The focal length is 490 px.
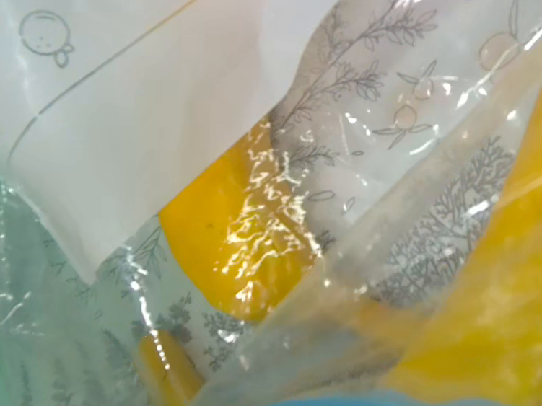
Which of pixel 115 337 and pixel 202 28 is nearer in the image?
pixel 202 28

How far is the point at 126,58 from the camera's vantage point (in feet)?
0.419

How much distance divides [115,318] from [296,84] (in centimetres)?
10.0

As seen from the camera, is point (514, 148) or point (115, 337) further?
point (115, 337)

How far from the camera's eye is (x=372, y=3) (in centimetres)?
14.0

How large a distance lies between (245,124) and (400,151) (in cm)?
4.3

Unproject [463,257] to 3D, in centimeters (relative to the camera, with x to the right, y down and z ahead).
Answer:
(4.9, 1.3, 11.7)

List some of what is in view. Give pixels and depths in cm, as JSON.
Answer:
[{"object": "white label", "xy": [184, 33], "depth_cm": 13.0}, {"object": "zip-top bag", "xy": [430, 50], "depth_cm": 12.7}]

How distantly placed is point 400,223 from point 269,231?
3.8cm

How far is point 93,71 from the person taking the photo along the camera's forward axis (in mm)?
127

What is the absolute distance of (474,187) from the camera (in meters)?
0.117

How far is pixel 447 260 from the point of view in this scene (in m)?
0.119

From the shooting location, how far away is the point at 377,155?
134 mm

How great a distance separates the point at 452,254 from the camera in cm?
11.9

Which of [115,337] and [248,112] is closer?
[248,112]

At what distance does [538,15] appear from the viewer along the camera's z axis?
0.361 ft

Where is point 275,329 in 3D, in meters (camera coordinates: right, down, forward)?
(0.003, 0.034, 0.146)

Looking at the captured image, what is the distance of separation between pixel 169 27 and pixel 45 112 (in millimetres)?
34
